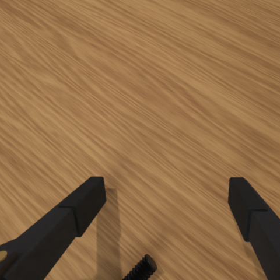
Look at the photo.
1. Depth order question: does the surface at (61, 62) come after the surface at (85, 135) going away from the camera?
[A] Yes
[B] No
A
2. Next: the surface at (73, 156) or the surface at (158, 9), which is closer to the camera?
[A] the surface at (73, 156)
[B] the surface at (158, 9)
A
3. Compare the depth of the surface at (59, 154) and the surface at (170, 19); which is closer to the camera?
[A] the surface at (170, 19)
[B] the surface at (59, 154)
B
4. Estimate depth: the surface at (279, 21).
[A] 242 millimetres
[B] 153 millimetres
B
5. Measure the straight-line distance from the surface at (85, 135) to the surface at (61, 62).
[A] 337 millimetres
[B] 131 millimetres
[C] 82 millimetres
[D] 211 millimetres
C
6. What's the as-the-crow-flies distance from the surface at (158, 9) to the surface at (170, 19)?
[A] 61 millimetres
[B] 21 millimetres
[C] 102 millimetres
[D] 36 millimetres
B
